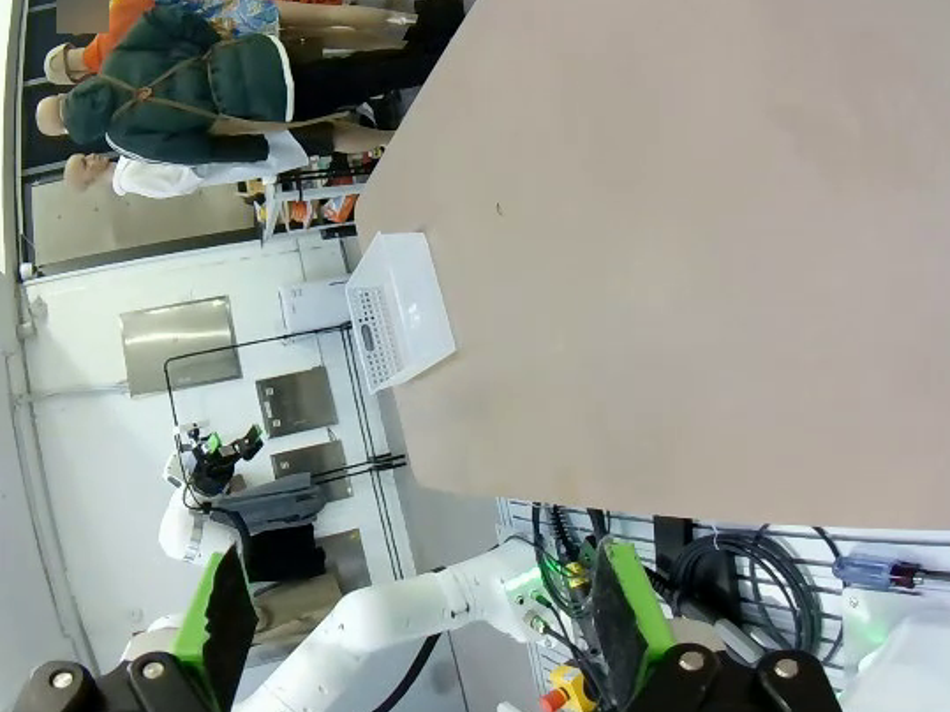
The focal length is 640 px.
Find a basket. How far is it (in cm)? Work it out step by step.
Position in the image: (400, 309)
Endpoints: (377, 237), (414, 376)
Span in the image = √((414 - 377)² + (376 - 237)²) = 144 px
Real span ≈ 24.3 cm
Depth = focal length · real span / span in the image = 640 · 24.3 / 144 = 108.0 cm
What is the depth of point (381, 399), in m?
4.394
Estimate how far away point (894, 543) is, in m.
0.441
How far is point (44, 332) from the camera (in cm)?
383.2
